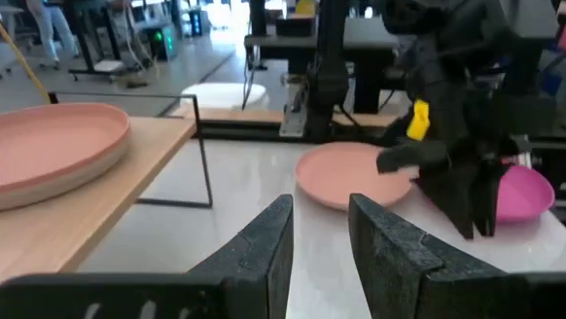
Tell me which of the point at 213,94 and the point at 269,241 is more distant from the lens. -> The point at 213,94
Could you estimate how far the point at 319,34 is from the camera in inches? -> 22.4 inches
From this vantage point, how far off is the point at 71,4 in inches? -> 128.2 inches
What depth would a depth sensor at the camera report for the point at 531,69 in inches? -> 9.9 inches
